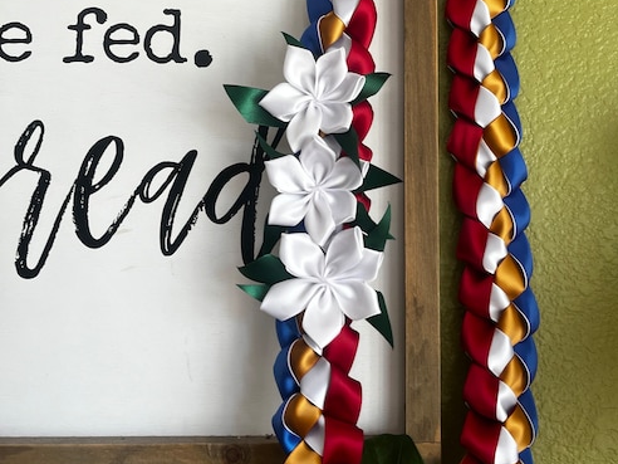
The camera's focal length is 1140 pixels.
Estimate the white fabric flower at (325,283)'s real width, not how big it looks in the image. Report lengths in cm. 6.4 cm
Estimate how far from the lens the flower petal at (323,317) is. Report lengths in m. 0.614 m
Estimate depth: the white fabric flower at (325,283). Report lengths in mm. 616 mm
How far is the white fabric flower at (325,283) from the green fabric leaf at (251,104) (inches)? 4.2 in
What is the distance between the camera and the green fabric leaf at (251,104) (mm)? 626 mm
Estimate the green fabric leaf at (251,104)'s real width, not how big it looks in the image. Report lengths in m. 0.019 m
